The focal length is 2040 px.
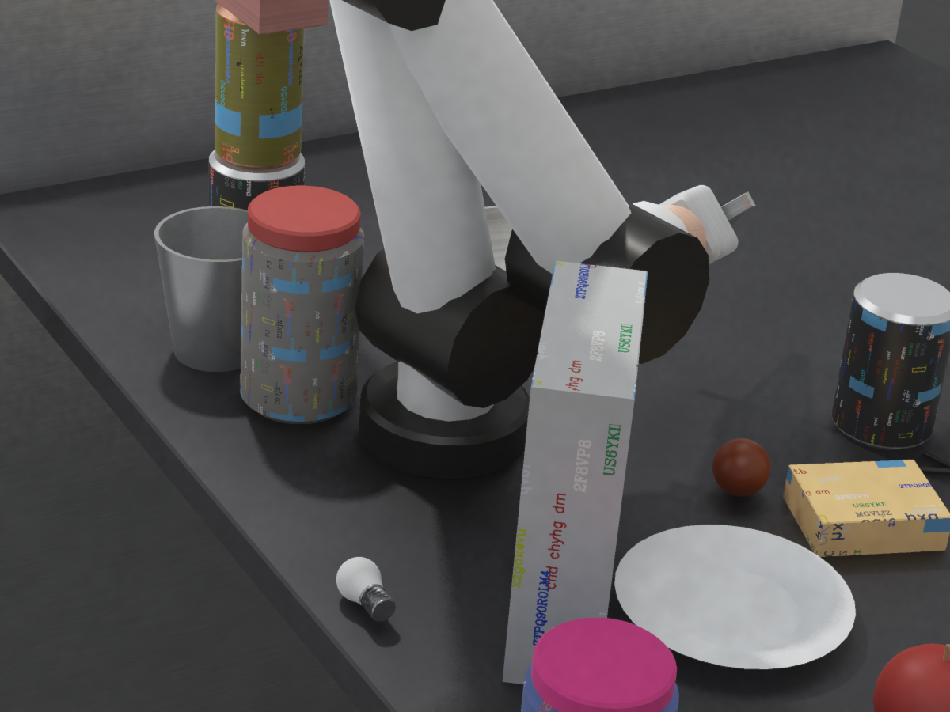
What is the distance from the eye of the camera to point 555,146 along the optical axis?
1.258 meters

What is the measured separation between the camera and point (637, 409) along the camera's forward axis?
149.8 centimetres

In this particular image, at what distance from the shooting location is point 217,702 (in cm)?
214.4

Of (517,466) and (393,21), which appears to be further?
(517,466)

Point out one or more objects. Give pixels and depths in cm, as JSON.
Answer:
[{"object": "cup", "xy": [203, 284], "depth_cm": 145.4}, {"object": "box", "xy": [575, 453], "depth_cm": 112.8}]

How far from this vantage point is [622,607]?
4.135 ft

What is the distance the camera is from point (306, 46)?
1827 mm

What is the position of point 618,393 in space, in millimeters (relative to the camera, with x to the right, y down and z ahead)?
(78, 20, 1110)

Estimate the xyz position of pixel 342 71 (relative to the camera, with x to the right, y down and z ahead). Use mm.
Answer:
(-121, -259, 1860)

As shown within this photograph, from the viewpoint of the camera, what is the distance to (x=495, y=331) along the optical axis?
53.44 inches

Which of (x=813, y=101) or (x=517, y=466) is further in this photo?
(x=813, y=101)

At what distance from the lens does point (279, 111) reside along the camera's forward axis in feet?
5.020

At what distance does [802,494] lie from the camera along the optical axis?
1370 mm

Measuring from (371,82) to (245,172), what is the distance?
329 mm

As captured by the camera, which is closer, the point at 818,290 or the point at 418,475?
the point at 418,475

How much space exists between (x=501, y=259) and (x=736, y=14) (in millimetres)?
539

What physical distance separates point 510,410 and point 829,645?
0.294 m

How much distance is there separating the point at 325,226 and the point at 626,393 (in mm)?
345
